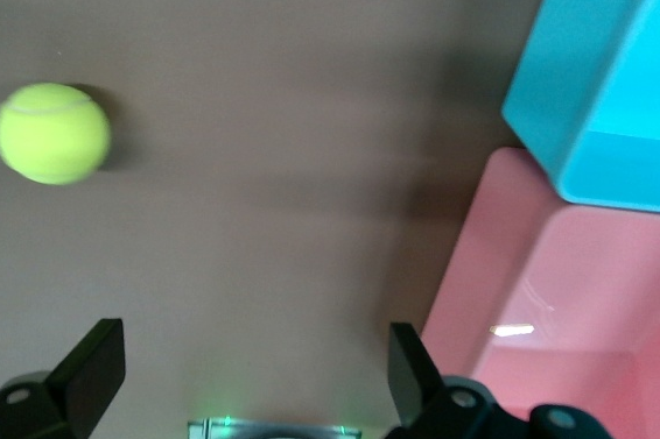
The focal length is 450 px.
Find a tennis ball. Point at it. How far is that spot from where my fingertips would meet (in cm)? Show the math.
Where the fingertips would meet: at (260, 331), depth ≈ 16.4 cm
Tennis ball: at (49, 129), depth ≈ 28.1 cm
Ahead = object depth - fingertip depth = 28.1 - 16.4 = 11.7 cm
Right of the fingertips ≈ -14.0 cm
Down from the fingertips ≈ -8.3 cm
Total distance = √(ahead² + right² + down²) = √(11.7² + (-14.0)² + (-8.3)²) = 20.0 cm
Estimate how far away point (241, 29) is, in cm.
30.0
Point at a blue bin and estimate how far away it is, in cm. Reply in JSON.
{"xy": [583, 98], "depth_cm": 23.3}
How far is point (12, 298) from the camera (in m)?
0.409
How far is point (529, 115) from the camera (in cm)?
28.4
